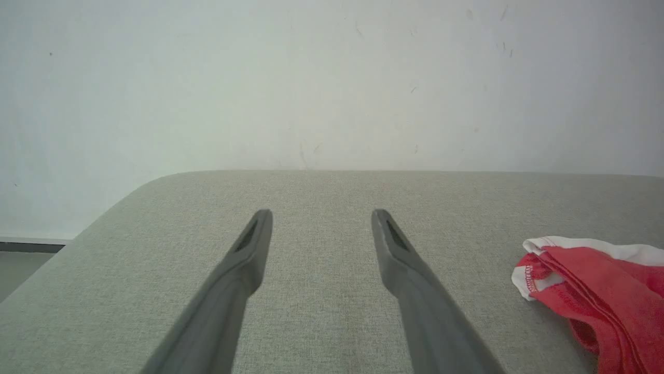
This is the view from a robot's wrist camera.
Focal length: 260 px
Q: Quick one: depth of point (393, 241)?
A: approx. 85mm
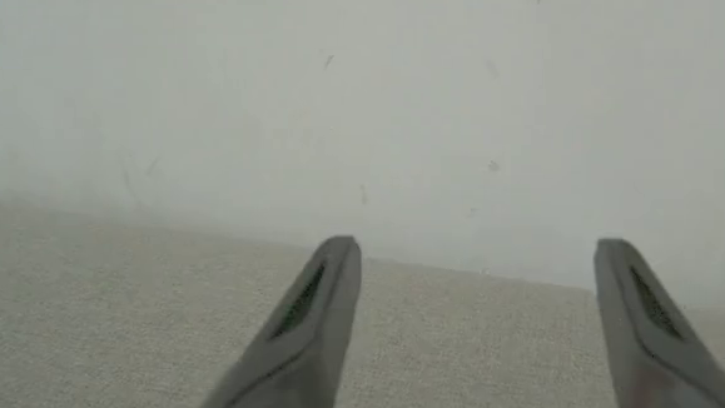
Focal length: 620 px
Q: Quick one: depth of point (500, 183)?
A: approx. 548mm
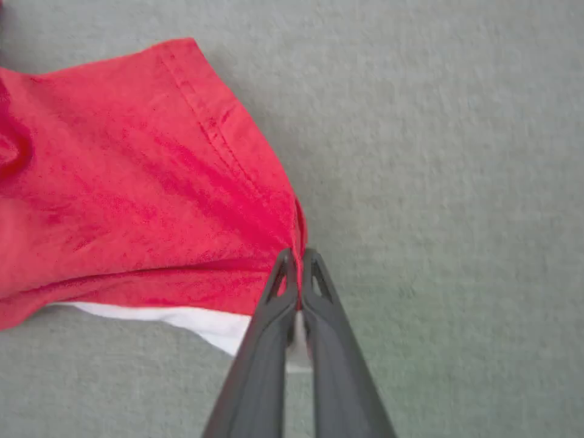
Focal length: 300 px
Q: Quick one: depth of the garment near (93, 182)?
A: approx. 146mm
